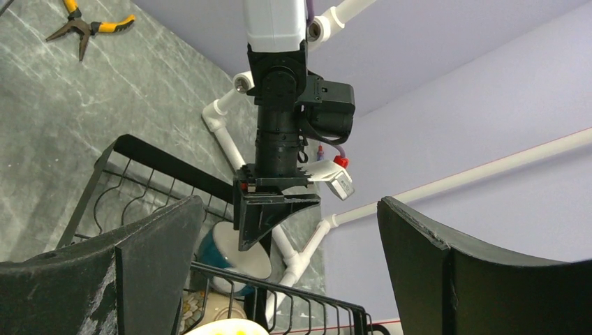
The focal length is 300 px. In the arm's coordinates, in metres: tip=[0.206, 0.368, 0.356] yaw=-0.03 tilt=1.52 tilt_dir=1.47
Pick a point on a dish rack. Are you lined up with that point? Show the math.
Dish rack: pixel (142, 178)
Where the gripper would land if lowered straight down: (48, 297)
Gap right in the picture ≈ 0.050 m
Gap up in the picture ≈ 0.180 m
Picture right, in the arm's axes = (cos(yaw), sin(yaw)) = (cos(-0.03), sin(-0.03)) = (1.000, -0.030)
Picture up, in the arm's axes = (-sin(yaw), cos(yaw)) = (0.030, 1.000)
Move = gap right × picture right + gap up × picture up = 0.050 × (1.000, -0.030) + 0.180 × (0.030, 1.000) = (0.055, 0.178) m
Goal = tip + move = (0.206, 0.368) + (0.055, 0.178) = (0.261, 0.546) m
Distance to move = √(0.055² + 0.178²) = 0.186 m
Lined up (within 0.02 m)? 0.186 ≥ 0.02, so no
